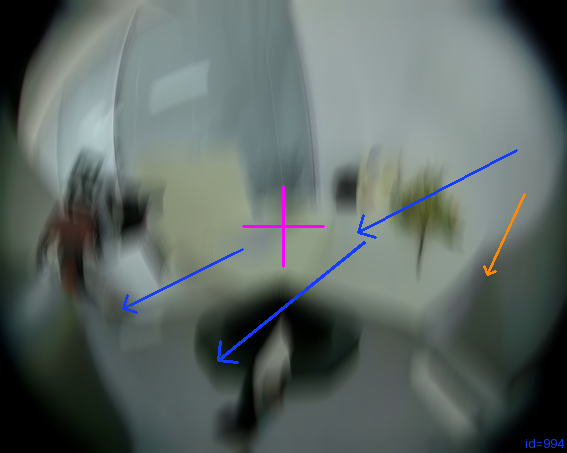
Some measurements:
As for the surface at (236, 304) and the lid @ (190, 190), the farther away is the lid @ (190, 190).
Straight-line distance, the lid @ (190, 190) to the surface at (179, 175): 4 cm.
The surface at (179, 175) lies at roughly 24 cm from the camera.
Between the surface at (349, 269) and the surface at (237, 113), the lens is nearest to the surface at (349, 269).
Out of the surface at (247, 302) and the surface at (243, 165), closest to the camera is the surface at (247, 302).
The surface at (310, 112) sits 50 cm from the camera.
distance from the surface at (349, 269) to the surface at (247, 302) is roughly 18 cm
